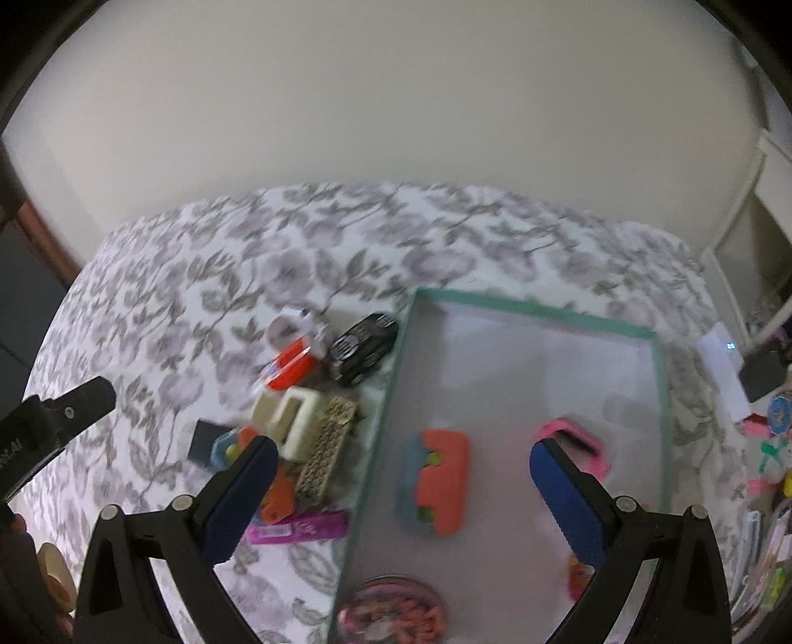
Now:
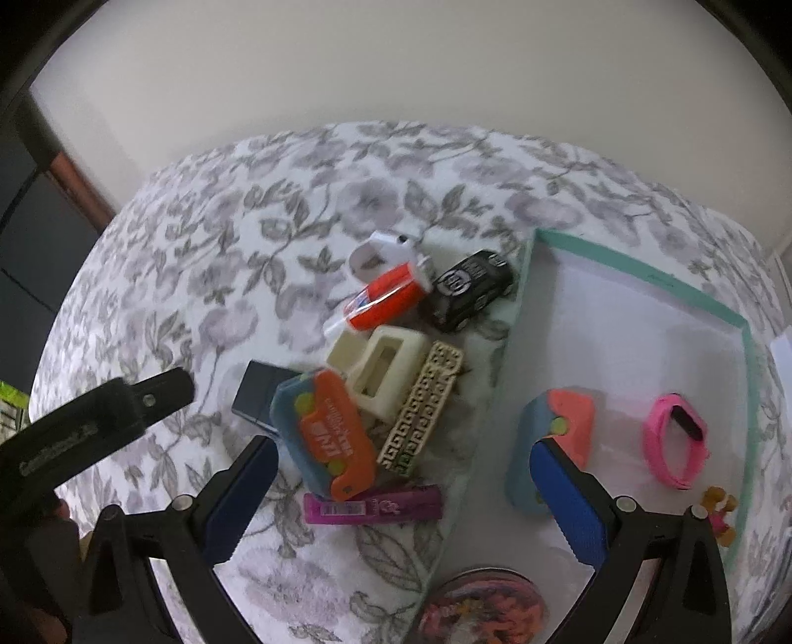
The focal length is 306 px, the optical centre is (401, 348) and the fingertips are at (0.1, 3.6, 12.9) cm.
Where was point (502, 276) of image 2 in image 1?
[389, 334]
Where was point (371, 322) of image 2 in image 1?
[283, 384]
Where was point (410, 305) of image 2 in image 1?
[312, 369]
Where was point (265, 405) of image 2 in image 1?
[209, 454]
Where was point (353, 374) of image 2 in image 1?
[271, 427]
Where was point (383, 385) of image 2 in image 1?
[290, 435]
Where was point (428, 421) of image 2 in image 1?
[329, 460]
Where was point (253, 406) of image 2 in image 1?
[202, 455]
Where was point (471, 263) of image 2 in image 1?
[360, 327]
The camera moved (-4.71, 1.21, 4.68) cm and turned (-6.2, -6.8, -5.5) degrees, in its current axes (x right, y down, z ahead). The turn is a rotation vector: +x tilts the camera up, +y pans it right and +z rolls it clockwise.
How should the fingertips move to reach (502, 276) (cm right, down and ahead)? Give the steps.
Same point in image 1: (389, 334)
Lens distortion: too large to triangulate
Depth by eye ≈ 19.2 cm
Right of the camera ≈ 6.8 cm
Down from the camera ≈ -4.8 cm
From the fingertips = (right, down, depth) - fingertips = (6.8, -4.8, 19.2) - (0.1, 3.6, 12.9) = (6.7, -8.4, 6.3) cm
Between the fingers? no
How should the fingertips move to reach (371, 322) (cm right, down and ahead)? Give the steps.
Same point in image 1: (283, 384)
Lens distortion: too large to triangulate
Depth by eye ≈ 18.3 cm
Right of the camera = (x - centre x) × depth / focal length = (371 - 401) × 18.3 / 306 = -1.8 cm
Down from the camera = (y - centre y) × depth / focal length = (322 - 348) × 18.3 / 306 = -1.6 cm
From the fingertips = (right, down, depth) - fingertips = (-1.8, -1.6, 18.3) - (0.1, 3.6, 12.9) = (-1.9, -5.2, 5.4) cm
Between the fingers? no
